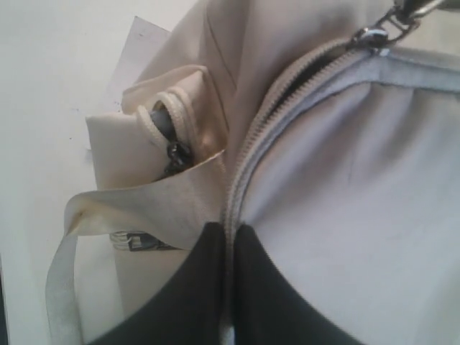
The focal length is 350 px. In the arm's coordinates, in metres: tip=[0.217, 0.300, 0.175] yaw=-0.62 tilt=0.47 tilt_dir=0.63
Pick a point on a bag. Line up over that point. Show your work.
Bag: at (280, 118)
Where the gripper would land: (194, 216)
Gap right in the picture ≈ 0.014 m
Gap up in the picture ≈ 0.044 m
Picture right, in the arm's axes = (cos(yaw), sin(yaw)) = (cos(-0.62), sin(-0.62)) = (0.814, -0.581)
Picture up, in the arm's axes = (-sin(yaw), cos(yaw)) = (0.581, 0.814)
Move = gap right × picture right + gap up × picture up = 0.014 × (0.814, -0.581) + 0.044 × (0.581, 0.814) = (0.037, 0.028) m
New position = tip + move = (0.217, 0.300) + (0.037, 0.028) = (0.254, 0.328) m
Length of the move = √(0.037² + 0.028²) = 0.046 m
Lined up before the move (within 0.02 m)? 0.046 ≥ 0.02, so no
